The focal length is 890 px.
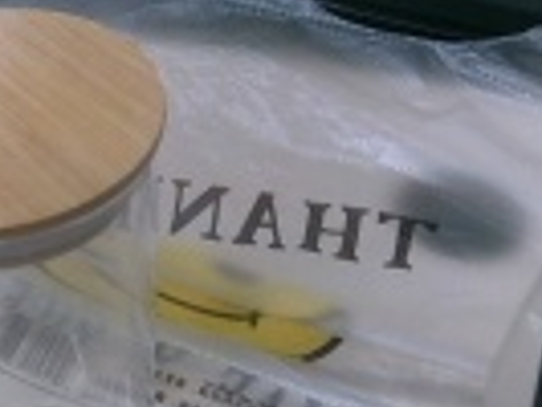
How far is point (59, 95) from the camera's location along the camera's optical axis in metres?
0.168

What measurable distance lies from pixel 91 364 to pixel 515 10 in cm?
82.2

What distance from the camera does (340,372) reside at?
0.306m

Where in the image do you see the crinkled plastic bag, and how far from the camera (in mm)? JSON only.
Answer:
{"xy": [405, 352], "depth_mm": 310}

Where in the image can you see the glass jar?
(6, 307)

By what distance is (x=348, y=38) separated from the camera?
27.2cm

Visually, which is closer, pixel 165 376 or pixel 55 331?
pixel 55 331

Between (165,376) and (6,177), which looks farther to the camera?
(165,376)

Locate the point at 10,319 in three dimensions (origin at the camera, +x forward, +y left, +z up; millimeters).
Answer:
(161, 49, -22)

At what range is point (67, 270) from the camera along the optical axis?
0.157 metres

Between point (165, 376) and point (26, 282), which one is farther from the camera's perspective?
point (165, 376)

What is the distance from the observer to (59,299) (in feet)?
0.531

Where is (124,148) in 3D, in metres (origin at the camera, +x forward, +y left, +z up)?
(0.158, 0.026, 0.010)

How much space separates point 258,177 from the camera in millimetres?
281

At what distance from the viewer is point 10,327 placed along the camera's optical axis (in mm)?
163

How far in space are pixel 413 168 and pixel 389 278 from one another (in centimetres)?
3.6

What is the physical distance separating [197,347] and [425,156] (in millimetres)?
94

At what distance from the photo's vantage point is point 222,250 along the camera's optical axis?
0.287 meters

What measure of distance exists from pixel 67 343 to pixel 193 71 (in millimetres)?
130
